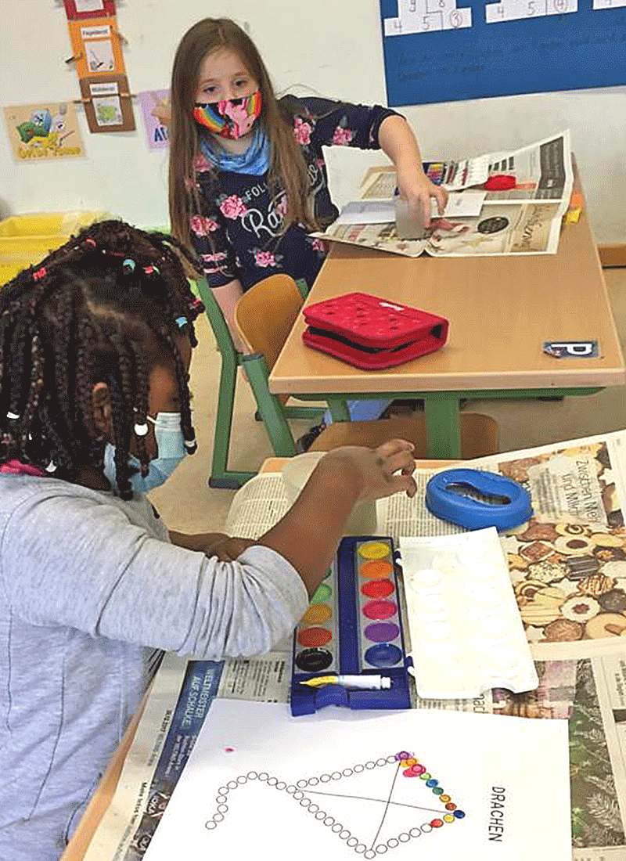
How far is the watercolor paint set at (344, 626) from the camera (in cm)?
80.9
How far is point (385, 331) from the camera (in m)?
1.38
